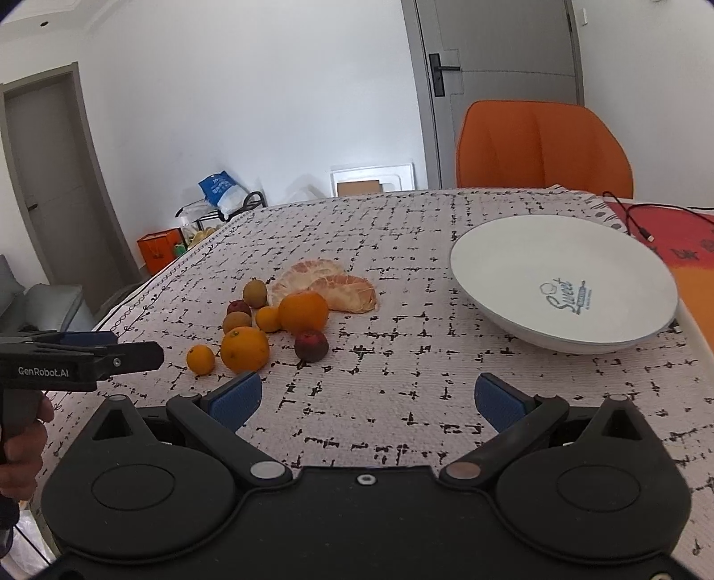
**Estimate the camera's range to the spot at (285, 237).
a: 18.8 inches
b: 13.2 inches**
a

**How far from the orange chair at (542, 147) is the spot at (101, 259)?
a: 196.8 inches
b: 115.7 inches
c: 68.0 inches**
b

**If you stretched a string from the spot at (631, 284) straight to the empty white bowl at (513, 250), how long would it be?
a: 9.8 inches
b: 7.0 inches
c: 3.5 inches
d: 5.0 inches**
d

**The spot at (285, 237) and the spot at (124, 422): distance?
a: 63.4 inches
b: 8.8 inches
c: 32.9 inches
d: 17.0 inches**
d

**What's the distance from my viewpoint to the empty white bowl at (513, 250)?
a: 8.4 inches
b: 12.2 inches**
b

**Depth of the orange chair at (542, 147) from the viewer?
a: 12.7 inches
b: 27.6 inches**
b

